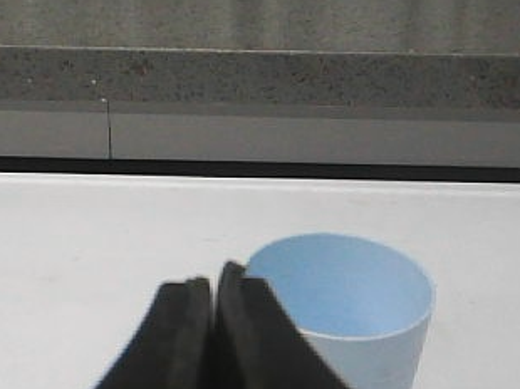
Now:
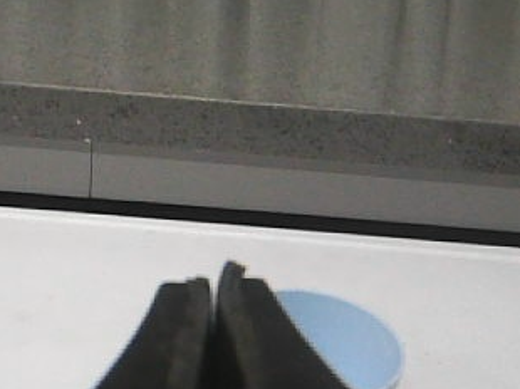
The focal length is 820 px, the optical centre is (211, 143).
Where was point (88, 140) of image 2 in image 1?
[104, 99]
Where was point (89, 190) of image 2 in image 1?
[109, 150]
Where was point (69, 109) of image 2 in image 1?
[83, 70]
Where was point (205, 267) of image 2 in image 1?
[230, 220]
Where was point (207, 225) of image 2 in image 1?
[229, 179]
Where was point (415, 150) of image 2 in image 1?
[437, 89]
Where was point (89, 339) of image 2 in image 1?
[118, 296]
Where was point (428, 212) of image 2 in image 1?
[454, 152]
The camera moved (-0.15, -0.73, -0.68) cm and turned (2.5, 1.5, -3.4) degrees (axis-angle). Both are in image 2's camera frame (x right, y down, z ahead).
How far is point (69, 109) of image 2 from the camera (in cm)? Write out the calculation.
In image 1: (83, 70)
Lens distortion: small
With the camera's turn undone = (83, 70) rotated by (-2.5, -1.5, 3.4) degrees = (65, 98)
Shift in y = 98 - 109 = -11 px
Pixels from centre = 98 - 143 = -45 px
Depth = (focal length × move down - pixels from centre × move ahead) / shift = (820 × (-0.73) - (-45) × (-0.68)) / (-11) = (-598.6 - 30.6) / (-11) = -629.2 / (-11) = 57.2 cm
